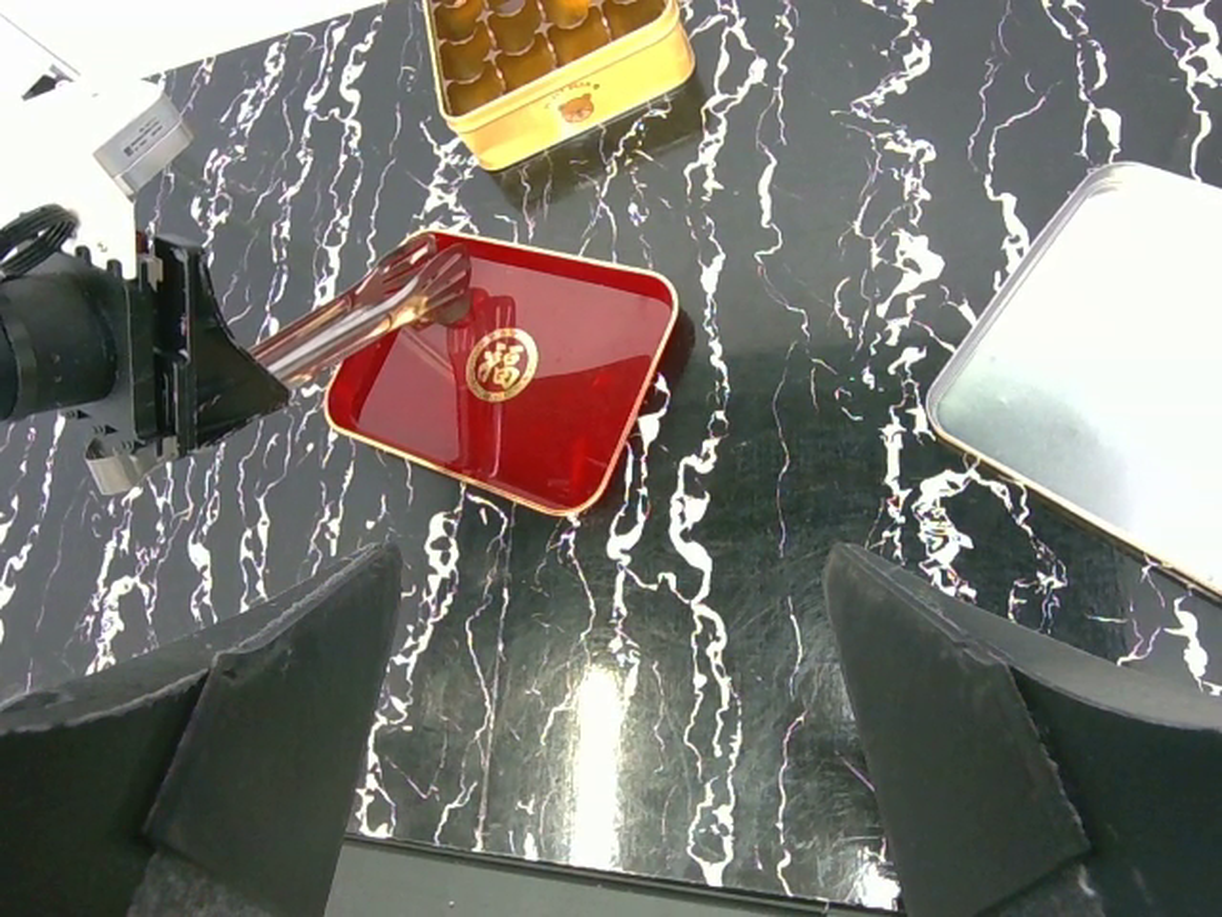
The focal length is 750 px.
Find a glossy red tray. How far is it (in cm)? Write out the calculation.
Pixel: (516, 402)
Opposite edges: (454, 477), (542, 251)
Span in pixels = √((542 − 454)² + (477 − 251)²) = 243 px
Physical span ≈ 16.8 cm
Distance = focal length × physical span / span in pixels = 750 × 16.8 / 243 = 51.9 cm
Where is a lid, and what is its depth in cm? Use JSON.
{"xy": [1083, 386], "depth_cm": 38.7}
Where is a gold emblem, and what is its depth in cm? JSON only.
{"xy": [503, 363], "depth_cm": 52.1}
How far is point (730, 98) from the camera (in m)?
0.525
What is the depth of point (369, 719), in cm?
13.1
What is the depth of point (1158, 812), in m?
0.058
